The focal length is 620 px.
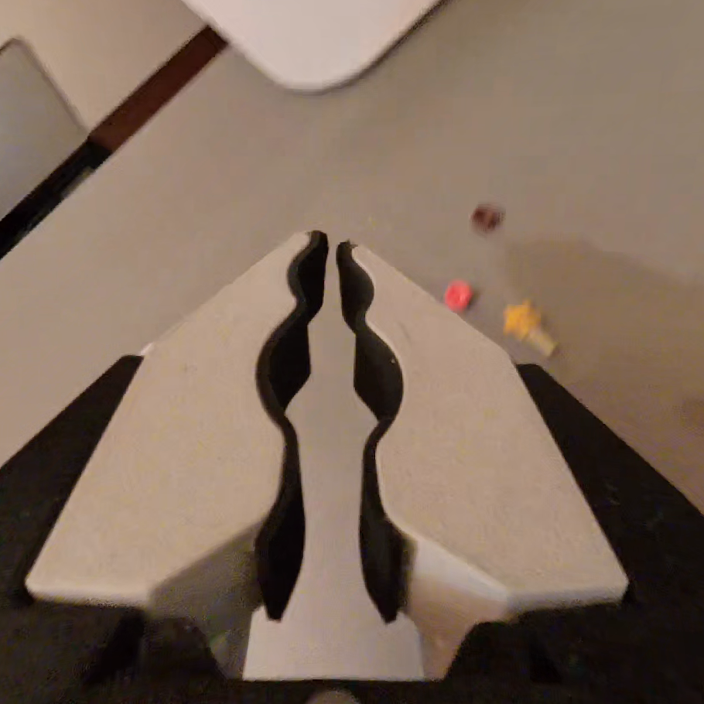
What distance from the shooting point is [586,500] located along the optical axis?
0.076 m

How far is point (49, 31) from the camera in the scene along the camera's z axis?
0.961 feet

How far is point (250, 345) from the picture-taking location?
0.099 m

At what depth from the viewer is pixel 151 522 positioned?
2.86 inches

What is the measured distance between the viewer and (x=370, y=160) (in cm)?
21.3

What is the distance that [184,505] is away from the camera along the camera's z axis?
0.074 metres

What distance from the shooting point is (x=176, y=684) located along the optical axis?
5.6cm
